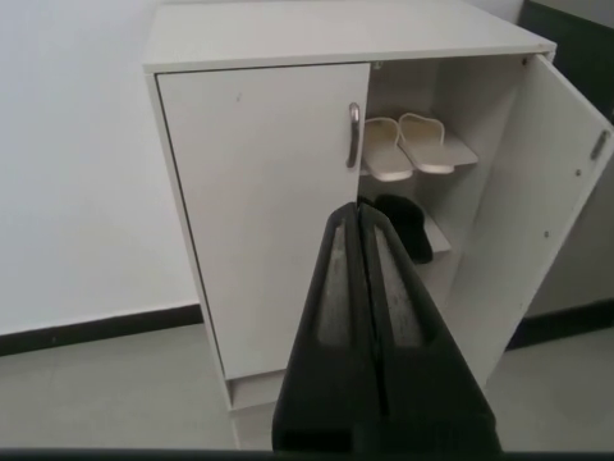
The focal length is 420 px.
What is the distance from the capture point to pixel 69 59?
719 mm

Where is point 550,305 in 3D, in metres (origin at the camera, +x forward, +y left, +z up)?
(1.061, -0.646, -0.198)

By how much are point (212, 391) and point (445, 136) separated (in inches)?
32.62

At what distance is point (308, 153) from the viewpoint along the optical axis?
0.582 m

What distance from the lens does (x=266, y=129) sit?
21.31 inches

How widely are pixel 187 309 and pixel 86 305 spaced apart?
251 mm

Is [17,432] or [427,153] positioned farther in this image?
[17,432]

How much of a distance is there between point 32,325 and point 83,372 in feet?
0.579

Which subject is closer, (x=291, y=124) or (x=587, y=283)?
(x=291, y=124)

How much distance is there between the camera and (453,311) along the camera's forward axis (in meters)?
0.951

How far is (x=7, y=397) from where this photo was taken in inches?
41.00

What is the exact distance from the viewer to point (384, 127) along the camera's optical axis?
2.524 feet

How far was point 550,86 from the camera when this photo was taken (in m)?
0.583

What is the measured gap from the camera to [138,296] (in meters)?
1.099

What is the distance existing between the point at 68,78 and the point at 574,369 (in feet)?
4.636

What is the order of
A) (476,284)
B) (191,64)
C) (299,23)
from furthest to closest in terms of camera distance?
(476,284)
(299,23)
(191,64)

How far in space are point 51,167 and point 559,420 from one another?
4.344 ft

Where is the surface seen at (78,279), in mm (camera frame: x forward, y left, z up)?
(1023, 556, -120)

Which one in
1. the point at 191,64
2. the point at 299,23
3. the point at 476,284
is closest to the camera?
the point at 191,64

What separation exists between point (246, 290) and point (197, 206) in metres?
0.203

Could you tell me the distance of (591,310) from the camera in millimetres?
1173

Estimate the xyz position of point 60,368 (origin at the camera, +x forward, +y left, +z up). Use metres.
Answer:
(1.097, 0.645, -0.361)

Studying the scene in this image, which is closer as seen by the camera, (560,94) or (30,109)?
(560,94)
